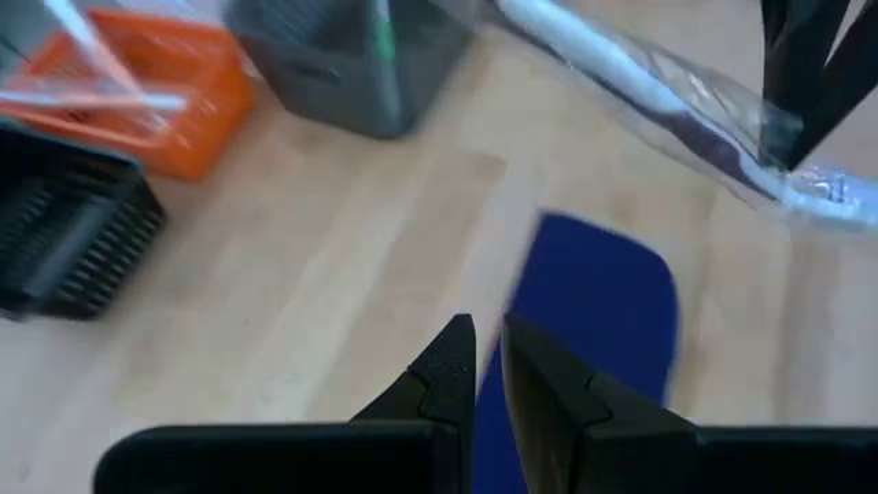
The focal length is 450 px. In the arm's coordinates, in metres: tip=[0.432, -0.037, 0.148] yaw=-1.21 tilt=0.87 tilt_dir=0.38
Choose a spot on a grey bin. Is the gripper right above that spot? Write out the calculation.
Grey bin: pixel (354, 69)
Spot straight below the gripper: (471, 424)
Gap right in the picture ≈ -0.067 m
Gap up in the picture ≈ 0.199 m
Picture right, in the arm's axes = (cos(yaw), sin(yaw)) = (cos(-1.21), sin(-1.21)) = (0.353, -0.936)
Picture up, in the arm's axes = (-sin(yaw), cos(yaw)) = (0.936, 0.353)
Move = gap right × picture right + gap up × picture up = -0.067 × (0.353, -0.936) + 0.199 × (0.936, 0.353) = (0.163, 0.133) m
Goal = tip + move = (0.432, -0.037) + (0.163, 0.133) = (0.595, 0.096) m
Length of the move = √(0.163² + 0.133²) = 0.210 m
Lined up (within 0.02 m)? 0.210 ≥ 0.02, so no
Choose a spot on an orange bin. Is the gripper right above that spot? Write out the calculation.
Orange bin: pixel (181, 55)
Spot straight below the gripper: (471, 424)
Gap right in the picture ≈ -0.222 m
Gap up in the picture ≈ 0.275 m
Picture right, in the arm's axes = (cos(yaw), sin(yaw)) = (cos(-1.21), sin(-1.21)) = (0.353, -0.936)
Picture up, in the arm's axes = (-sin(yaw), cos(yaw)) = (0.936, 0.353)
Move = gap right × picture right + gap up × picture up = -0.222 × (0.353, -0.936) + 0.275 × (0.936, 0.353) = (0.179, 0.305) m
Goal = tip + move = (0.432, -0.037) + (0.179, 0.305) = (0.611, 0.268) m
Length of the move = √(0.179² + 0.305²) = 0.354 m
Lined up (within 0.02 m)? 0.354 ≥ 0.02, so no
